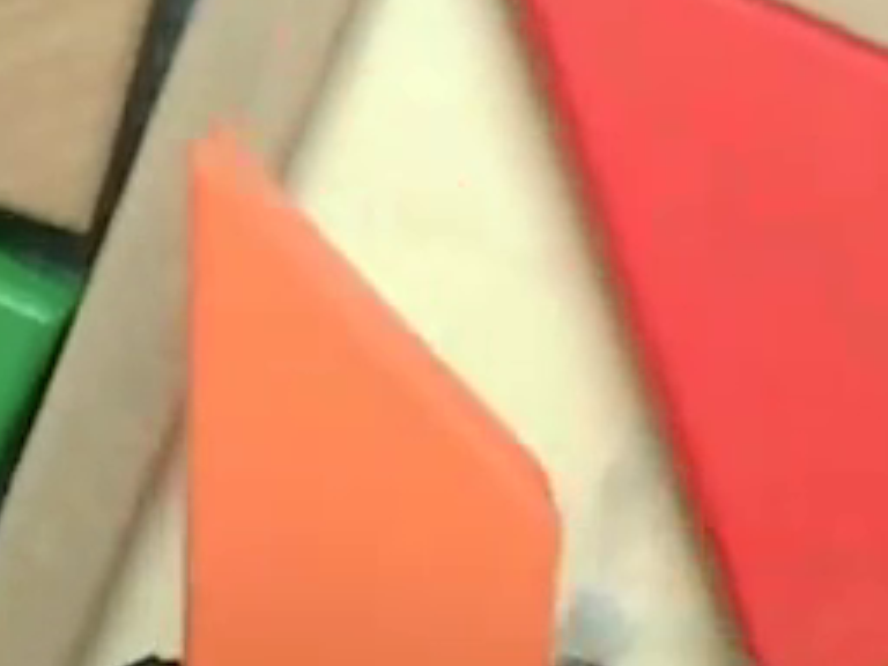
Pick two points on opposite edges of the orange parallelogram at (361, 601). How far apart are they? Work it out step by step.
True span ≈ 2.6 cm
Opposite edges: (185, 601), (560, 601)
Span in pixels = 560 − 185 = 375 px
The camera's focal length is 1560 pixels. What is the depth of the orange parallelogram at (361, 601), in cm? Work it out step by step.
Distance = focal length × true span ÷ span in pixels = 1560 × 2.6 ÷ 375 = 10.8 cm
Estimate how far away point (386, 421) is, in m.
0.10
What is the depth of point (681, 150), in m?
0.11
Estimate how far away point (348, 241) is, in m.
0.12
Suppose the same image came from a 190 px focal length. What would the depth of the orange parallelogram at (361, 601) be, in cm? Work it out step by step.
Distance = focal length × true span ÷ span in pixels = 190 × 2.6 ÷ 375 = 1.3 cm
